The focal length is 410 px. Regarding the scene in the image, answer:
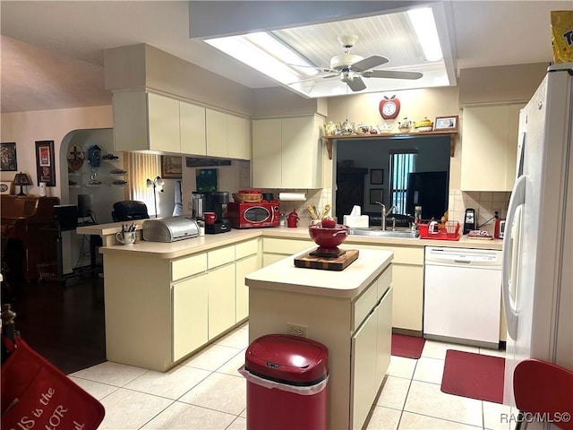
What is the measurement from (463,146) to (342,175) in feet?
4.53

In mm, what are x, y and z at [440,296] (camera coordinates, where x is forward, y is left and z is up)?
(3650, -1376, -730)

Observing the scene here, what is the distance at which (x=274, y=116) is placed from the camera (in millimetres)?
4605

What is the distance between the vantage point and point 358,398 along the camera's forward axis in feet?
6.97

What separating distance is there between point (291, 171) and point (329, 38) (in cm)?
193

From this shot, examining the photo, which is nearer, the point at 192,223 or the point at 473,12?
the point at 473,12

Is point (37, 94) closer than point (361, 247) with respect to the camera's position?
No

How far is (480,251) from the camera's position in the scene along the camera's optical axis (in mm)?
3496

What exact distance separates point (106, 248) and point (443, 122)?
3256 mm

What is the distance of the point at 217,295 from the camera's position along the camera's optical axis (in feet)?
11.6

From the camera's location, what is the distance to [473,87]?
147 inches

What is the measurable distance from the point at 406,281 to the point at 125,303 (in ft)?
7.94

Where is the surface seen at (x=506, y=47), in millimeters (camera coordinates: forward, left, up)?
(3131, -1679, 1283)

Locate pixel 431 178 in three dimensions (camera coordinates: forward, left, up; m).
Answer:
(4.24, -1.51, 0.38)

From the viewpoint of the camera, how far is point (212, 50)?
3.26 meters

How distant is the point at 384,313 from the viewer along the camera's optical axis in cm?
269

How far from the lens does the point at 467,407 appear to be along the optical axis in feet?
8.65

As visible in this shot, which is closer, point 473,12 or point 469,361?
point 473,12

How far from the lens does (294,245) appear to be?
13.7 ft

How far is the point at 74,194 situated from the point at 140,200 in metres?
1.17

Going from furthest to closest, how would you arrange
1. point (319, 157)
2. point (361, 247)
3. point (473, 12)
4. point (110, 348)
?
point (319, 157) → point (361, 247) → point (110, 348) → point (473, 12)

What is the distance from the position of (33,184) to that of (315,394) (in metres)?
6.00

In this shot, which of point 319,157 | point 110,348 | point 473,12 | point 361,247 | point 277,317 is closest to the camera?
point 277,317
